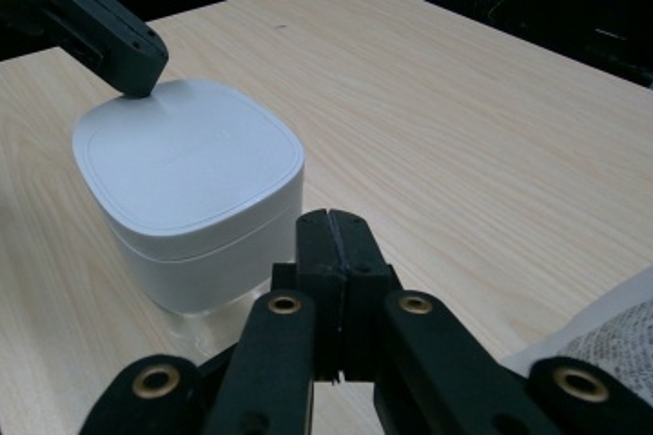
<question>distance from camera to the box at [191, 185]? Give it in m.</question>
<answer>0.133 meters</answer>
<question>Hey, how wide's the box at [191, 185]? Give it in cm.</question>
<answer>7.1 centimeters</answer>
